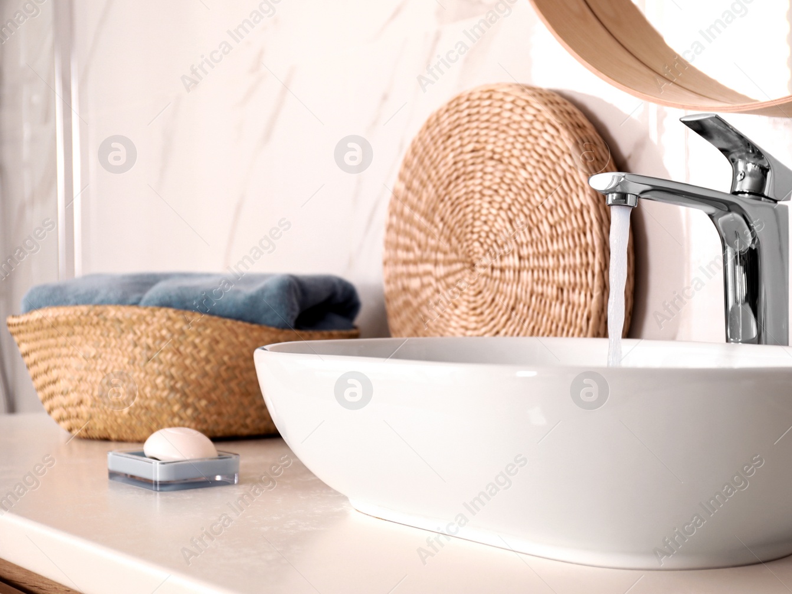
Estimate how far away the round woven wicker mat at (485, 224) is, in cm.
223.8
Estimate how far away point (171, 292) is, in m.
2.287
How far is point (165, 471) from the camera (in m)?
1.977
